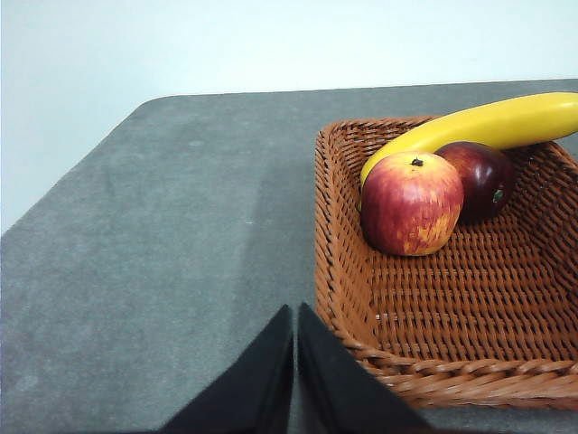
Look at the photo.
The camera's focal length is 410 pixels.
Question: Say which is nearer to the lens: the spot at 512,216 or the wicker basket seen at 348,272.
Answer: The wicker basket seen at 348,272.

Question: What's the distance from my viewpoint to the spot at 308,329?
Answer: 10.3 cm.

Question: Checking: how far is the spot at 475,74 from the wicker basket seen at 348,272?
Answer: 57.1 cm.

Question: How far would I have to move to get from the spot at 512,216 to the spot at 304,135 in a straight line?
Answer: 27.8 cm.

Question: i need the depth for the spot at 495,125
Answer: 33.0 cm.

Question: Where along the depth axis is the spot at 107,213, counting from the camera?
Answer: 39.8 cm.

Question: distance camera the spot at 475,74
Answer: 67.1 cm.

